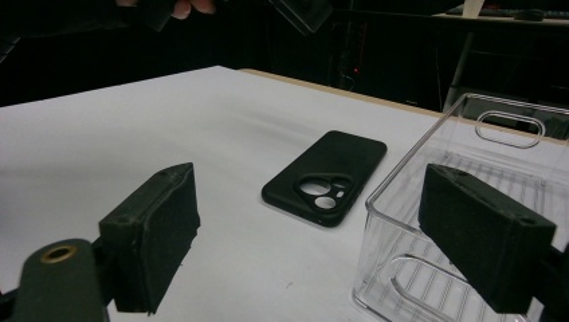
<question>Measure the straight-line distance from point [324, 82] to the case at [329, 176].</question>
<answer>156.1 cm.</answer>
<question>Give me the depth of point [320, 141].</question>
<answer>34.8 cm.</answer>
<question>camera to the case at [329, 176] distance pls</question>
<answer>28.2 cm.</answer>
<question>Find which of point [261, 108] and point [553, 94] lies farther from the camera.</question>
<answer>Point [553, 94].</answer>
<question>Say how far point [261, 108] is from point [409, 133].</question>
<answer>22.8 cm.</answer>
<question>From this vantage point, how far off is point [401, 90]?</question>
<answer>188.5 cm.</answer>
